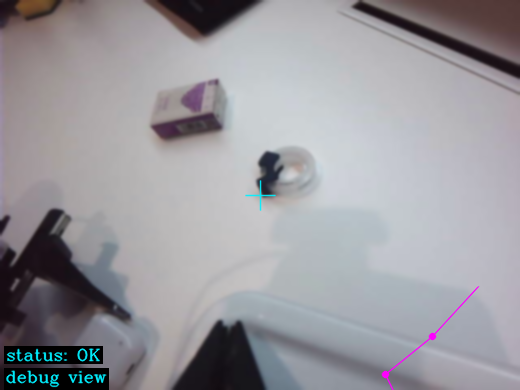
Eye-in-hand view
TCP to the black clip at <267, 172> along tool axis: 8.8 in
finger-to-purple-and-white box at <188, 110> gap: 12.9 in
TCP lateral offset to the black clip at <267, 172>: 0.3 in right
